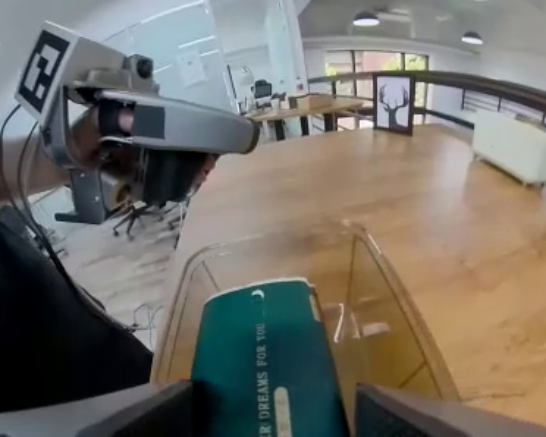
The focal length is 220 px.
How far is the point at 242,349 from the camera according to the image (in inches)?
3.36

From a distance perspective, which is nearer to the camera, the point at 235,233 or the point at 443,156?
the point at 235,233

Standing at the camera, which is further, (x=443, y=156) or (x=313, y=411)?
(x=443, y=156)

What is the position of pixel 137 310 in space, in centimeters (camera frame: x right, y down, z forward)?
(-95.3, 59.7, 129.8)

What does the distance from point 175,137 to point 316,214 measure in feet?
0.903

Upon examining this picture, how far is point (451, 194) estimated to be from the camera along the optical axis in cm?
36.6

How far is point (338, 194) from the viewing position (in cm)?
41.8

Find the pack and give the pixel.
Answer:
[260, 339]

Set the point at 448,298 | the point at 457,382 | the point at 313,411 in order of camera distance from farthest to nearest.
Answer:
the point at 448,298 → the point at 457,382 → the point at 313,411

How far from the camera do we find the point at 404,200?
0.368m

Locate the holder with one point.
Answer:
(383, 286)

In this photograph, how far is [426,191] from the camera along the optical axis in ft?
1.260

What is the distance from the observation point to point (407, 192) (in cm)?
38.8

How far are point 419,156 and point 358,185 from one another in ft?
0.838

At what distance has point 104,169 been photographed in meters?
0.148

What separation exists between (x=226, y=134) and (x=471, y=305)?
27.8 cm

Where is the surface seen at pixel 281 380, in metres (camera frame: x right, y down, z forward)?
(0.004, 0.065, 0.074)

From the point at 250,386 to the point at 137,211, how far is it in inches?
108.44

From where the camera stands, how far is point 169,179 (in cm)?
17.0
